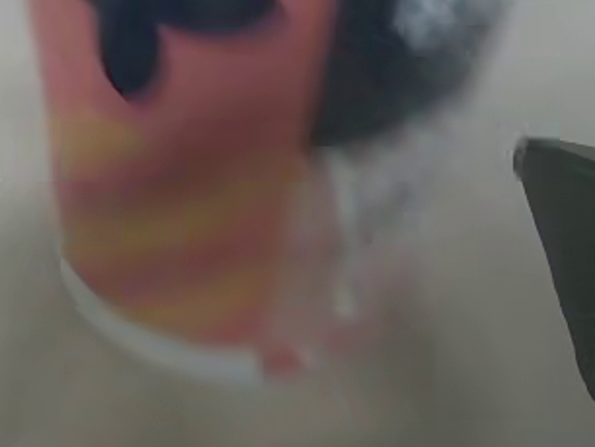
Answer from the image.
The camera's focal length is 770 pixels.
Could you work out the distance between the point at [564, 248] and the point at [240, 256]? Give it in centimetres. 4.2 centimetres
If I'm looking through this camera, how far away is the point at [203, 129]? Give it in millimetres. 94 millimetres
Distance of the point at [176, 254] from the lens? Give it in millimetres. 110 millimetres
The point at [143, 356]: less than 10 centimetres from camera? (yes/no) no
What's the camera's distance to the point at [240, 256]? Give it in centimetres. 11.0 centimetres
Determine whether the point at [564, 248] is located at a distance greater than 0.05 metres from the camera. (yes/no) yes
